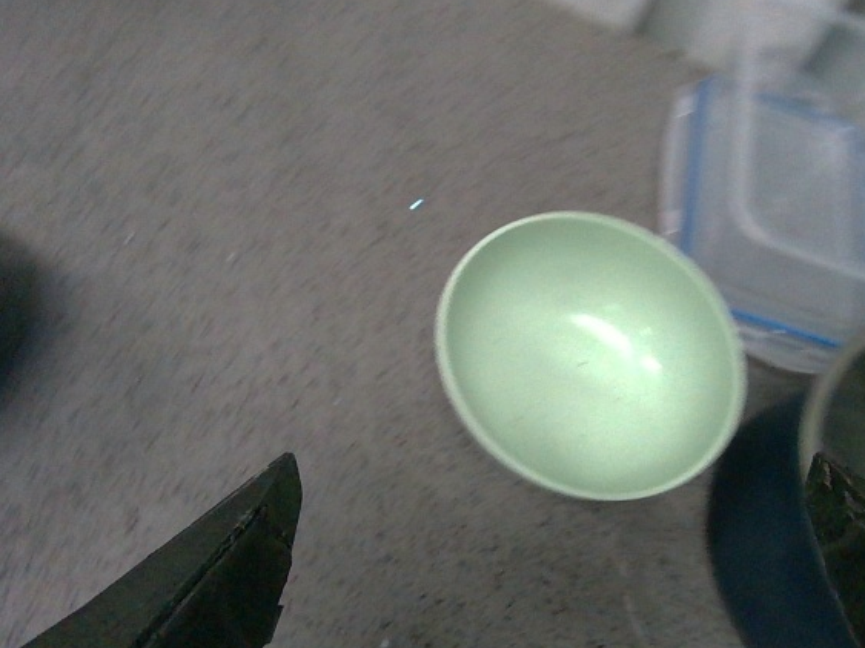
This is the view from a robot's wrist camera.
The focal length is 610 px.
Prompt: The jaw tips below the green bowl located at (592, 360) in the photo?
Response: Yes.

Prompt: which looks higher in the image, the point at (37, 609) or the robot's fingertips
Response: The robot's fingertips are higher in the image.

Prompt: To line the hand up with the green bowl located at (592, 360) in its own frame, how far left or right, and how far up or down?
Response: The alignment correction needed for the green bowl located at (592, 360) in the gripper's frame is 4.4 centimetres right and 10.3 centimetres down.

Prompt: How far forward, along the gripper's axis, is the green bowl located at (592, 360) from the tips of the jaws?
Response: 19.5 centimetres from the fingertips.

